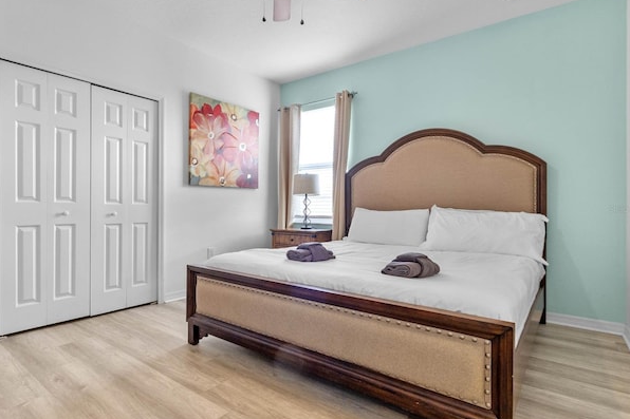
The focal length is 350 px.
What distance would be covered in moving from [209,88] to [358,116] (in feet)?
5.68

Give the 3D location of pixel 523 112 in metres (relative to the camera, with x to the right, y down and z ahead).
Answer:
(1.84, -0.86, 3.14)

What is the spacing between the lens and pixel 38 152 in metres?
2.66

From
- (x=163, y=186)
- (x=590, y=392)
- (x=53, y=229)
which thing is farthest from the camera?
(x=163, y=186)

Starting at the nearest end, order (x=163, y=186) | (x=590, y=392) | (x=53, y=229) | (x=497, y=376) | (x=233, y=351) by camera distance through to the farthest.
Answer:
1. (x=497, y=376)
2. (x=590, y=392)
3. (x=233, y=351)
4. (x=53, y=229)
5. (x=163, y=186)

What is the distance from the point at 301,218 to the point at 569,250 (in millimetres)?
2877

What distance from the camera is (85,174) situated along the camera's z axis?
2.94m

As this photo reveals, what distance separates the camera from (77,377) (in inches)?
76.3

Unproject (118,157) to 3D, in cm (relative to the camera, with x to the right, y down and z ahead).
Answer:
(-180, -47, 319)

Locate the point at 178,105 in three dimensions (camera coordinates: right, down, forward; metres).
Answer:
(-1.43, -1.09, 3.64)

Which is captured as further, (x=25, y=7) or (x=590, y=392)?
(x=25, y=7)

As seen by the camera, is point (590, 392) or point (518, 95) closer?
point (590, 392)

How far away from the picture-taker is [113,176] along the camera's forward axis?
3.16 metres

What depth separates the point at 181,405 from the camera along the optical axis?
5.47ft

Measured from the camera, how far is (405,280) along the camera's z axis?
172 cm

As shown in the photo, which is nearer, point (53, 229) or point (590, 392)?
point (590, 392)

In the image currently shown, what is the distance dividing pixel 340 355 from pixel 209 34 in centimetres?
318

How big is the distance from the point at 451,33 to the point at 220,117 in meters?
2.57

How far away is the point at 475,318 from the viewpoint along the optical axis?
1.39 meters

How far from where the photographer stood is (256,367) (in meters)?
2.09

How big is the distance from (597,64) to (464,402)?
2886 millimetres

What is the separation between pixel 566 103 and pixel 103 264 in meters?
4.19

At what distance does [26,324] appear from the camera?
2.63 meters
